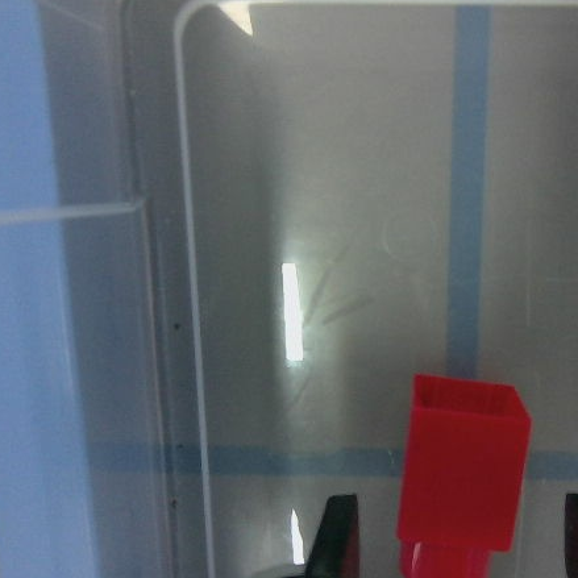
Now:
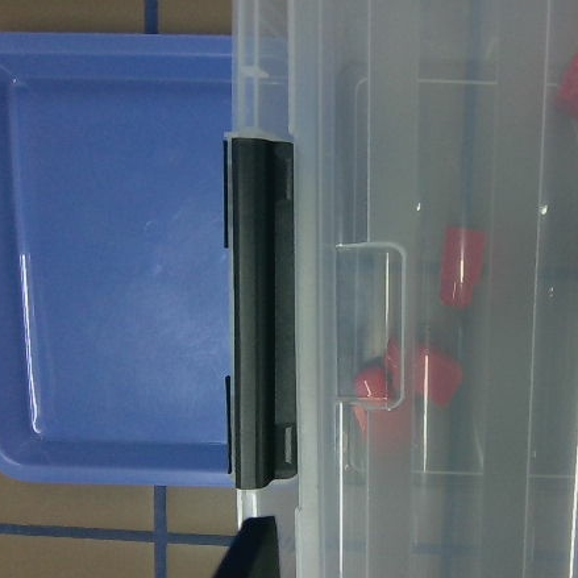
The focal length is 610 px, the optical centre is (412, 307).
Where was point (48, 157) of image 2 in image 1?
out of view
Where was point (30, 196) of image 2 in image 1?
out of view
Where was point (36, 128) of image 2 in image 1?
out of view
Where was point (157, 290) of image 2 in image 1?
out of view
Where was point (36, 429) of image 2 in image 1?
out of view
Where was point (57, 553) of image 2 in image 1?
out of view
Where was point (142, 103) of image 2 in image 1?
out of view
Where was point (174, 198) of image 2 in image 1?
out of view
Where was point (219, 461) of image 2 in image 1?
out of view
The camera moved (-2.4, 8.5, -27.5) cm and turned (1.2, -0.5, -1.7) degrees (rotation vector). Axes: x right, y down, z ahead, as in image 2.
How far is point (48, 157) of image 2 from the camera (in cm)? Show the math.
In image 1: out of view, so can't triangulate
Depth ≈ 46.2 cm
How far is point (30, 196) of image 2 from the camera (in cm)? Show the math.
In image 1: out of view, so can't triangulate
Depth ≈ 46.7 cm
